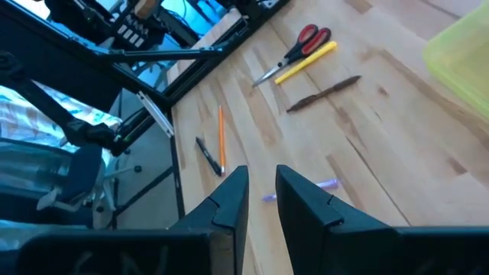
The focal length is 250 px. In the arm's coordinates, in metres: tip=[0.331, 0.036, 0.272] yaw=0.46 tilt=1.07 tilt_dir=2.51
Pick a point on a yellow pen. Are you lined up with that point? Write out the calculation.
Yellow pen: at (307, 62)
Spot straight below the gripper: (402, 243)
Gap right in the image ≈ -0.068 m
Gap up in the image ≈ 0.335 m
Image right, in the arm's axes = (cos(yaw), sin(yaw)) = (cos(0.46), sin(0.46)) = (0.896, 0.444)
Image up, in the arm's axes = (-sin(yaw), cos(yaw)) = (-0.444, 0.896)
Move = gap right * image right + gap up * image up = -0.068 * (0.896, 0.444) + 0.335 * (-0.444, 0.896) = (-0.210, 0.270) m
New position = tip + move = (0.331, 0.036) + (-0.210, 0.270) = (0.121, 0.306) m
Length of the move = sqrt((-0.210)^2 + 0.270^2) = 0.342 m
Lined up (within 0.02 m)? 0.342 >= 0.02, so no
